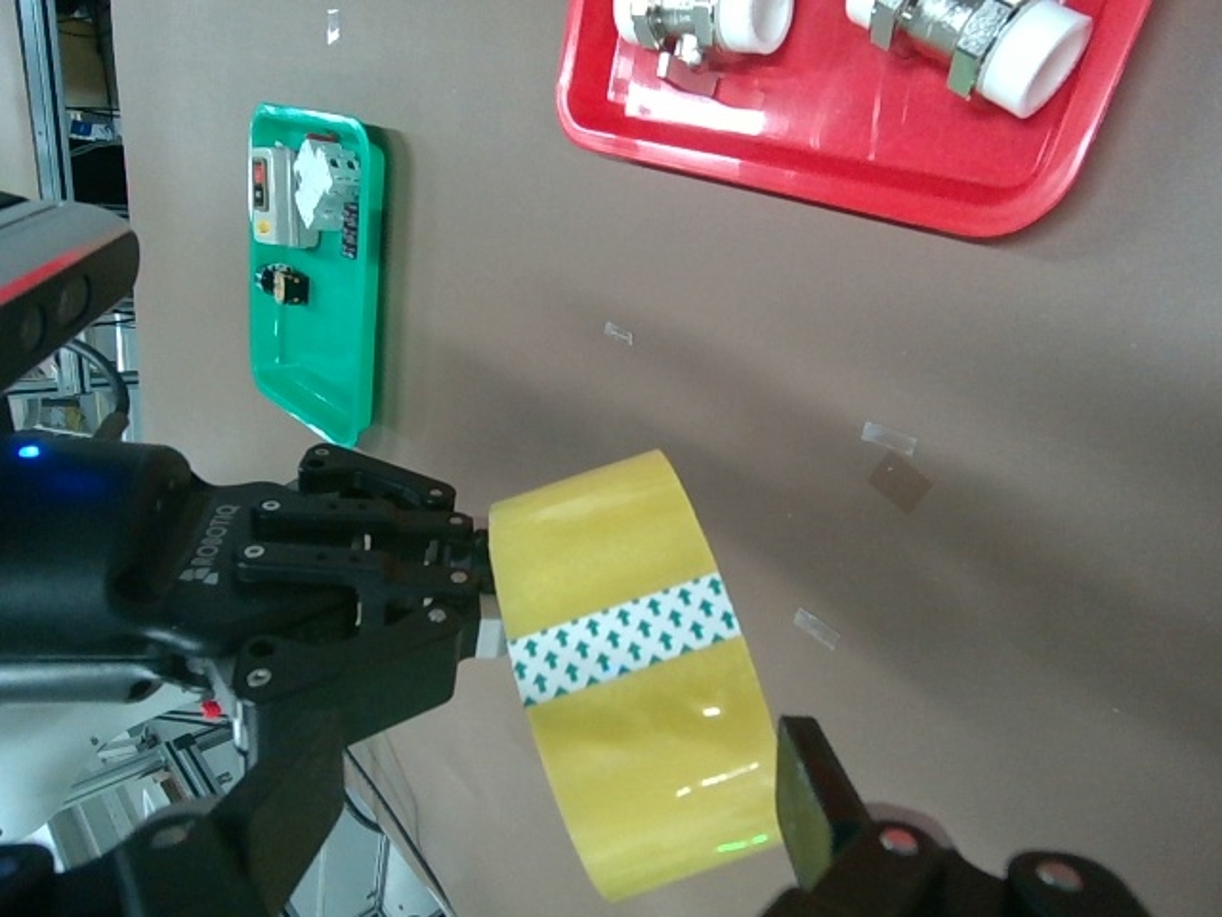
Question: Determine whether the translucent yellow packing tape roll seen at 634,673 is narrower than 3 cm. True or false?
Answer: false

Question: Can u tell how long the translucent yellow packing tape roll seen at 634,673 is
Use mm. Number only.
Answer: 121

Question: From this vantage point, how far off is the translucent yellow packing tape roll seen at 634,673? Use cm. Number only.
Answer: 20.6

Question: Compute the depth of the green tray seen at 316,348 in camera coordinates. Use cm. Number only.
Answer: 83.0

